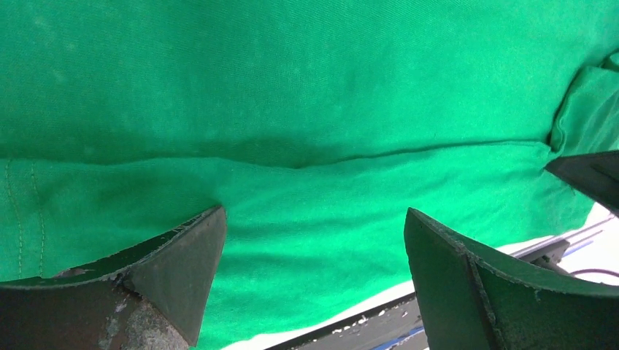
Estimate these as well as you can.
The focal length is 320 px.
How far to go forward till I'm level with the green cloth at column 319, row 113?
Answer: 0.042 metres
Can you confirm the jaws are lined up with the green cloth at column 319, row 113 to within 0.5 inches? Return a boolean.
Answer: false
